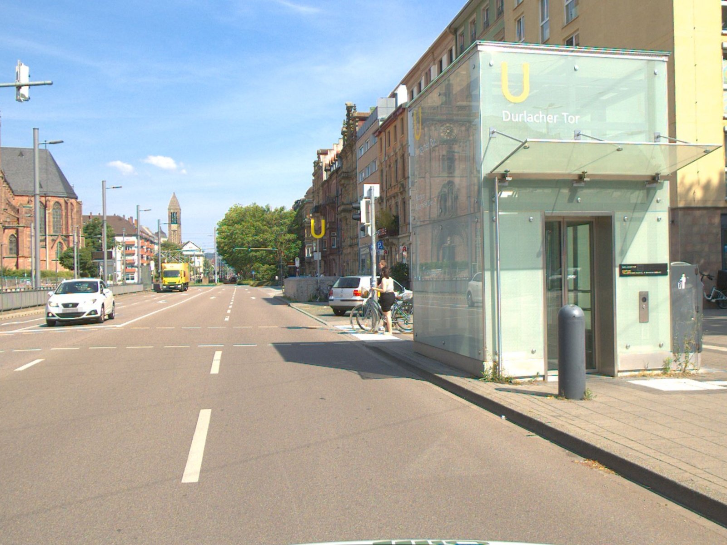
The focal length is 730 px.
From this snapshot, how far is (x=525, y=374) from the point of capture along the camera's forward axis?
9598mm

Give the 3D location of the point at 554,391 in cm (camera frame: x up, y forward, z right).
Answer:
(-134, 859, 225)

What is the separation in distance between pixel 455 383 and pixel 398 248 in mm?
57379

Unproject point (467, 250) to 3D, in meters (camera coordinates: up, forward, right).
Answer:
(0.29, 10.07, 1.43)

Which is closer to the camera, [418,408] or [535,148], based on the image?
[418,408]

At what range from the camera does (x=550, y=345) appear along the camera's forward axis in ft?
31.7

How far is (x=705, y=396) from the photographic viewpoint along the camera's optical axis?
8.15m

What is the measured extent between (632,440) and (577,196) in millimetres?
4432

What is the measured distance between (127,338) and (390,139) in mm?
54215

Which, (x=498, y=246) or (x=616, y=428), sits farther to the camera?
(x=498, y=246)

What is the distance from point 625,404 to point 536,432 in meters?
1.32

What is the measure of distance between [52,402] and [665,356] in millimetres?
8001

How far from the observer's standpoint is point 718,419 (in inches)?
266

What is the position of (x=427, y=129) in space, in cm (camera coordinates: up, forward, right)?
(222, 1190, 104)

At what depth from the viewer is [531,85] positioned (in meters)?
9.65

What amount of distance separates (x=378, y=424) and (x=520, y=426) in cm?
141

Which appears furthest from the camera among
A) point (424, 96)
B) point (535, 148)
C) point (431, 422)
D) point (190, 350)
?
point (190, 350)

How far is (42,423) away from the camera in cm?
770

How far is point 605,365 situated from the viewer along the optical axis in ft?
33.7

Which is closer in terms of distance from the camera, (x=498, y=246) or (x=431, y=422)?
(x=431, y=422)

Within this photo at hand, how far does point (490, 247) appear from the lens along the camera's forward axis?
31.3ft

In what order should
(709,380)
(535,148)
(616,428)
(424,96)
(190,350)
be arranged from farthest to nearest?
(190,350) → (424,96) → (709,380) → (535,148) → (616,428)

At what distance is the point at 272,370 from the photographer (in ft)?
37.6
